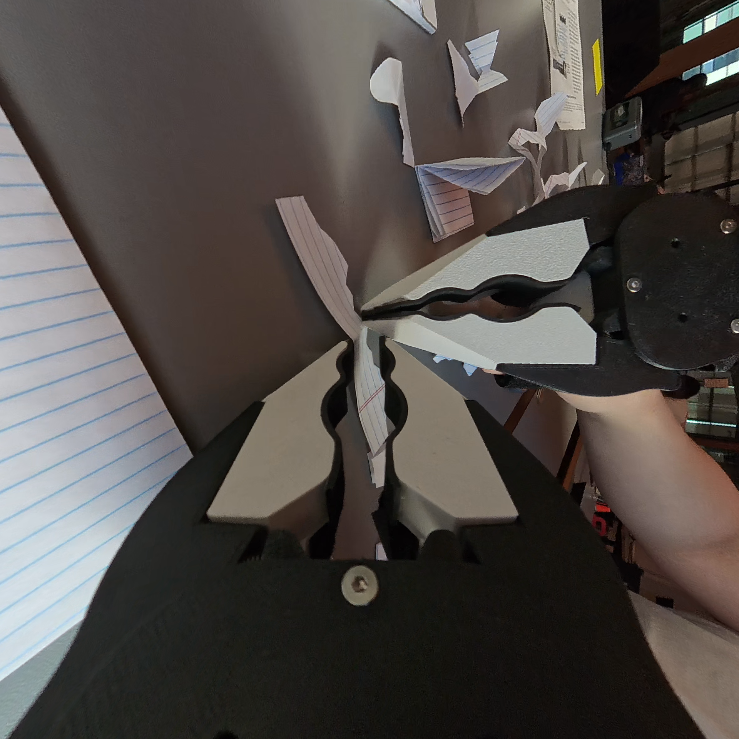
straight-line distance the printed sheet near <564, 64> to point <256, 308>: 24in
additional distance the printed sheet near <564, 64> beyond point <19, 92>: 14in
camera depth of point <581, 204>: 5in
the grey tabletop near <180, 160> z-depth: 4in
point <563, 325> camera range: 5in
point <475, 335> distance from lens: 5in
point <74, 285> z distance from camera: 3in
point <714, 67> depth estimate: 167in
